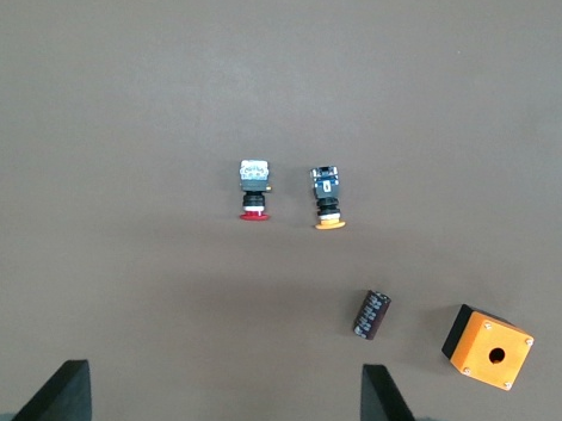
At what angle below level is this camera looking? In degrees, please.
82
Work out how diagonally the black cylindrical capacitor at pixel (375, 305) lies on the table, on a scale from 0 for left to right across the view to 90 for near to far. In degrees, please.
65
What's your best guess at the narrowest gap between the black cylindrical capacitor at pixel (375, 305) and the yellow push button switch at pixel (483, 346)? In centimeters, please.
10
